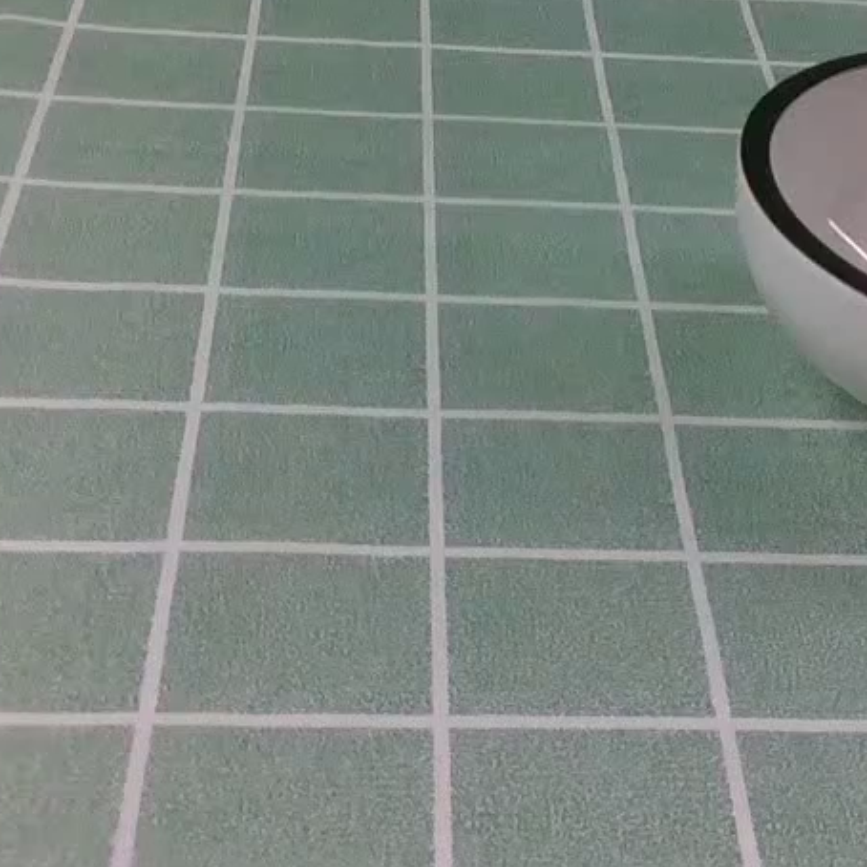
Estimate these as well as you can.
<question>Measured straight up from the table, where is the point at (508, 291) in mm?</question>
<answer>approx. 0 mm</answer>
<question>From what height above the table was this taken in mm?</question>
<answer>approx. 227 mm</answer>
